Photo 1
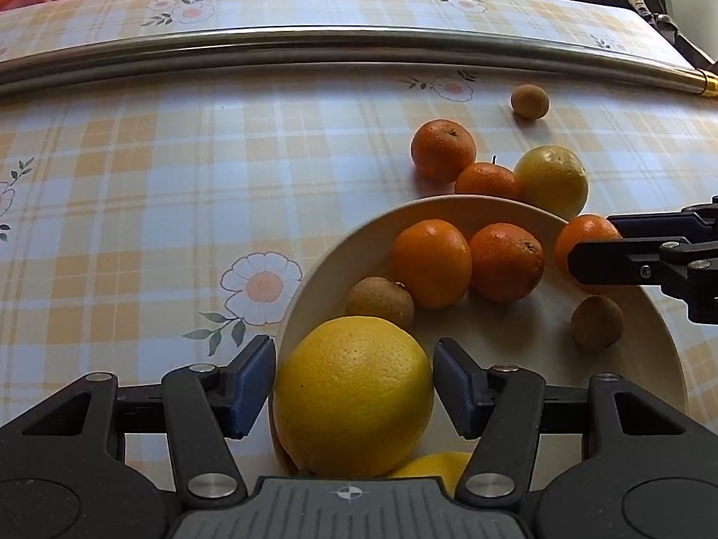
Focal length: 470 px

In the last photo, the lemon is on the right.
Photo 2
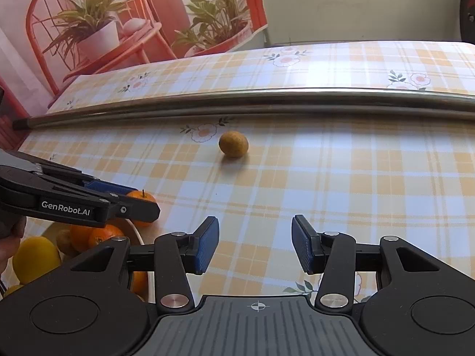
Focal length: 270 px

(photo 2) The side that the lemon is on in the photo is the left.
